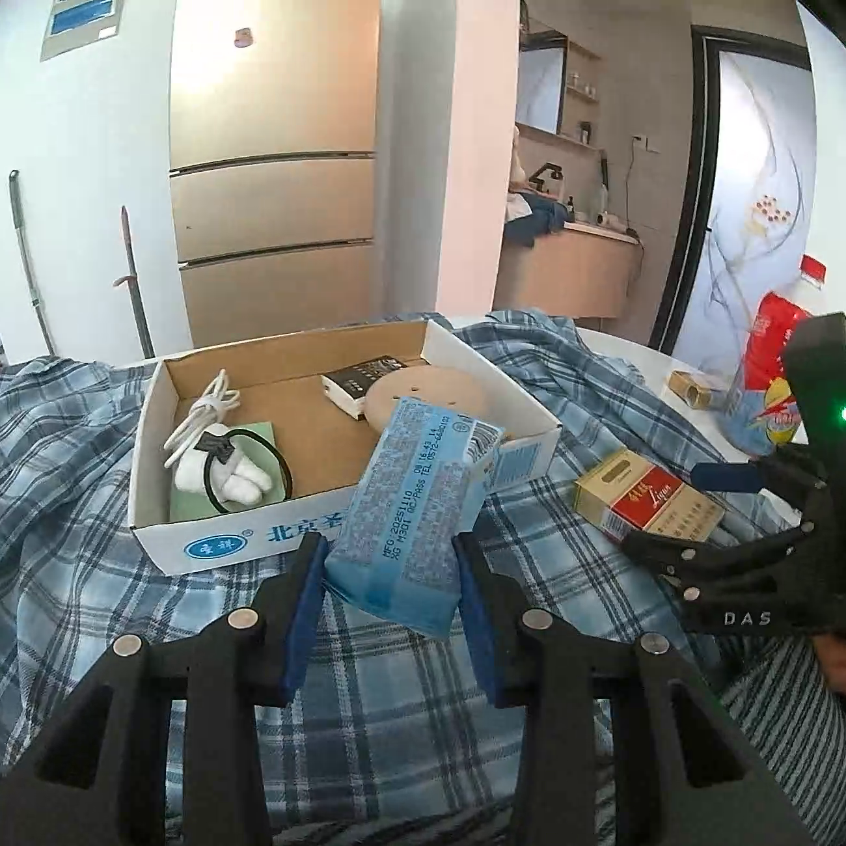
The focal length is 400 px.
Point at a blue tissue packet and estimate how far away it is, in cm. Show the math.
Location: (423, 486)
Edge pixels: (354, 494), (464, 531)
Size in the image = √((464 − 354)² + (531 − 494)²) = 116 px
True size ≈ 3.5 cm
Distance from the camera = focal length × true size / size in the image = 400 × 3.5 / 116 = 12.1 cm
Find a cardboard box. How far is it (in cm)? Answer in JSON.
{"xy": [626, 494], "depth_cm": 20.4}
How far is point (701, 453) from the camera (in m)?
0.24
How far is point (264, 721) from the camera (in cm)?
12.6
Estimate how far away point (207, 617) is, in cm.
16.2
